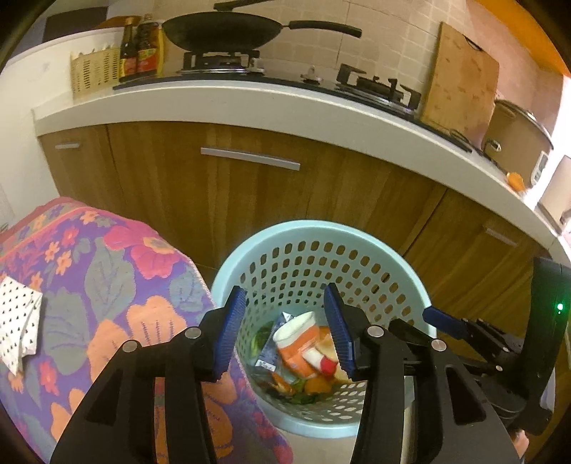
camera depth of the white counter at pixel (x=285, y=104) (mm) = 222
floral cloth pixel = (x=106, y=285)
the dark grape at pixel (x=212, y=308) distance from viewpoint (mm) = not in frame
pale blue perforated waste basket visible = yes
